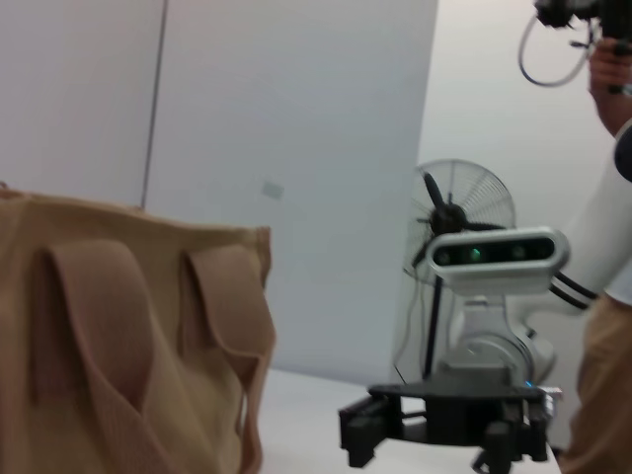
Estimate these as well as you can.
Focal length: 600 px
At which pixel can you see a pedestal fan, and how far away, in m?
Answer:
x=463, y=202, 2.49m
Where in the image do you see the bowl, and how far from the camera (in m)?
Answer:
not found
